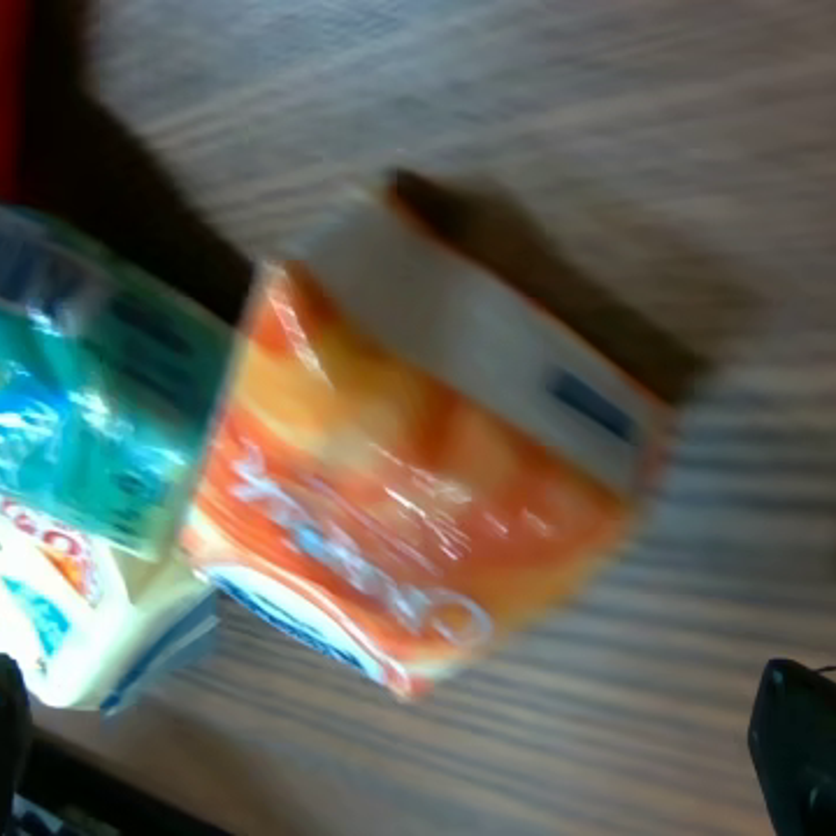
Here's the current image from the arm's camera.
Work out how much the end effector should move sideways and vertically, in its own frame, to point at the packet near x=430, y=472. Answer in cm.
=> Shift 0.5 centimetres right and 2.9 centimetres up.
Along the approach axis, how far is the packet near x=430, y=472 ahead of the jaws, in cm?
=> It's 0.5 centimetres.
